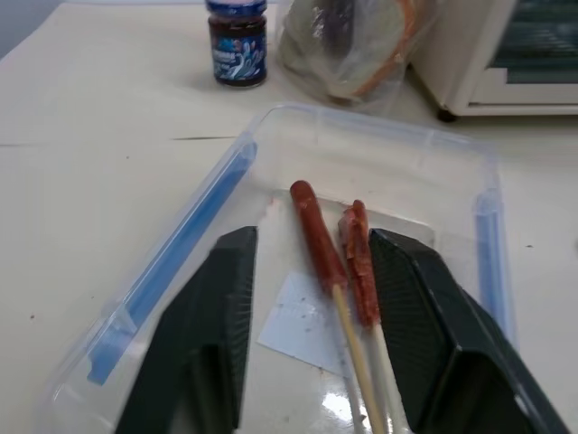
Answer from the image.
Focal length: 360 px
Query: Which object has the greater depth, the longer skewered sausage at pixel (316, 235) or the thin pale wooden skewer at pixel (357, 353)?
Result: the longer skewered sausage
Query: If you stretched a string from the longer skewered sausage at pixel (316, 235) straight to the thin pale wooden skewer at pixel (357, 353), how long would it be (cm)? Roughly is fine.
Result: approx. 7 cm
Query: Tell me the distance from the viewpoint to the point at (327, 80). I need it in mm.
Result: approx. 359 mm
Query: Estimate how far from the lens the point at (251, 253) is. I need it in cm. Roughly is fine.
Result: approx. 9 cm
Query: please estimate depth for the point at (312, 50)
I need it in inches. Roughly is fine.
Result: approx. 15 in
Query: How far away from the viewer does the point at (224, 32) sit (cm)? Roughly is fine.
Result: approx. 35 cm
